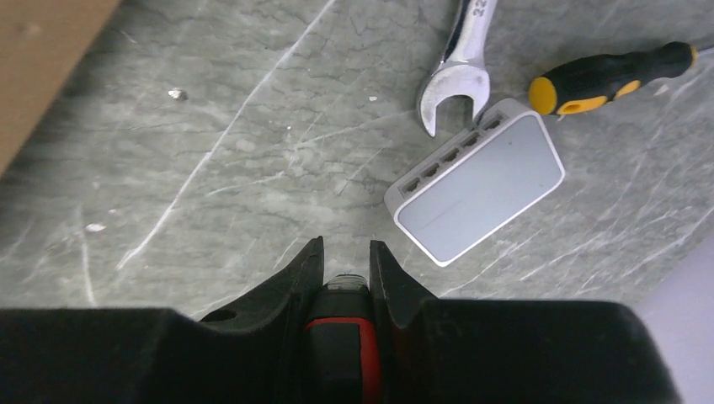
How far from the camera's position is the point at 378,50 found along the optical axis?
18.6cm

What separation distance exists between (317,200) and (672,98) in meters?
0.254

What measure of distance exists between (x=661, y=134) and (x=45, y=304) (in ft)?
1.432

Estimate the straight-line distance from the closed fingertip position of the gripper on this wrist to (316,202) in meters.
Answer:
0.086

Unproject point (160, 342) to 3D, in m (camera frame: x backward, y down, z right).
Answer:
(-0.038, 0.015, -0.021)

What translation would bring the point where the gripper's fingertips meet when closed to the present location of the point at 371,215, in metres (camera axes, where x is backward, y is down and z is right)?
(-0.097, -0.008, 0.011)

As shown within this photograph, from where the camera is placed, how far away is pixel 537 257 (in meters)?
0.315

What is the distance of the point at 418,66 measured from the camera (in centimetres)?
19.6

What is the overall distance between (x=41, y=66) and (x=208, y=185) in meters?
0.087

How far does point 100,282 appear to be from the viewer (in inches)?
8.92

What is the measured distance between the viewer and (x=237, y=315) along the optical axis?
0.071 metres

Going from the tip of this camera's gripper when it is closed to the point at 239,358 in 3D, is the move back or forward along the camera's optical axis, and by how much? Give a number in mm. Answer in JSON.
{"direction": "back", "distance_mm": 97}

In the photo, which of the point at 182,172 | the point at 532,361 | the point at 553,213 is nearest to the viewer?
the point at 532,361

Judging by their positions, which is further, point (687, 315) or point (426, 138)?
point (687, 315)

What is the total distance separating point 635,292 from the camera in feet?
1.293

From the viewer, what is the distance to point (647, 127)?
260 mm

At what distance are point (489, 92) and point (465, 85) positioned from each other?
24 millimetres

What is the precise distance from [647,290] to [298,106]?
1.408 ft

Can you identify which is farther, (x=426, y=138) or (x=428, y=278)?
(x=428, y=278)

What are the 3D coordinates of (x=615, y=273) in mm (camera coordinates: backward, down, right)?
(-361, 73, 251)

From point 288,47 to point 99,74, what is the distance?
0.281 ft

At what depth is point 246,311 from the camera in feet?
0.241

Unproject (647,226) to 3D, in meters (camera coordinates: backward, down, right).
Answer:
(-0.329, 0.024, 0.258)

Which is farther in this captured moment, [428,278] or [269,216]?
[428,278]

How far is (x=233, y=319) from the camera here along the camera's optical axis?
6.7 centimetres

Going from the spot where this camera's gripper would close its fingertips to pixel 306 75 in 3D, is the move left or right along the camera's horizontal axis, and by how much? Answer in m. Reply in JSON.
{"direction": "left", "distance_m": 0.023}

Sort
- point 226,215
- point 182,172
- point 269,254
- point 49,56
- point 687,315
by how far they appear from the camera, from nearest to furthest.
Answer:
point 49,56
point 182,172
point 226,215
point 269,254
point 687,315
